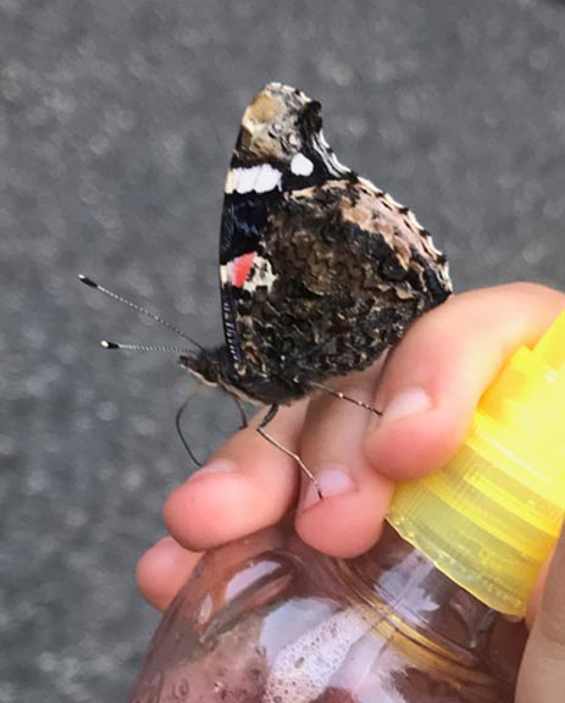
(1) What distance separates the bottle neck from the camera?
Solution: approximately 15.0 cm
